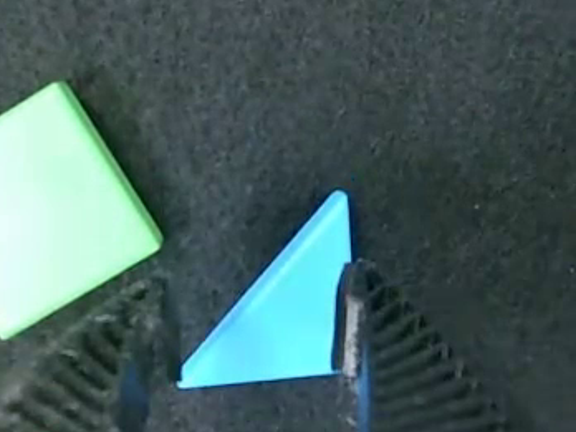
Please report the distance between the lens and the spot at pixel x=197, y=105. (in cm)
14.0 centimetres
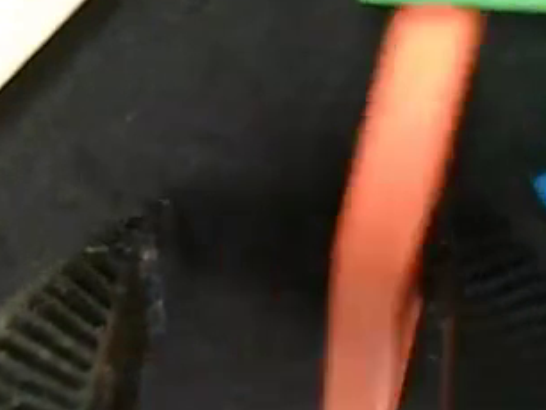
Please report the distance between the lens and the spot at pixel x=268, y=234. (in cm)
12.5 centimetres
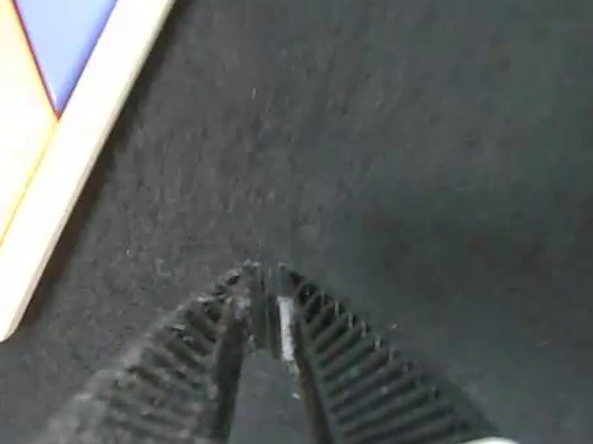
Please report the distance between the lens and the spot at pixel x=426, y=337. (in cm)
17.9 centimetres
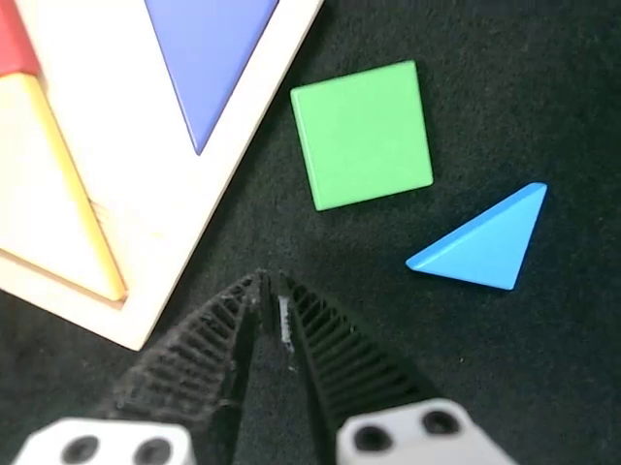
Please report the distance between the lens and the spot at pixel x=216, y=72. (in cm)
12.3 centimetres
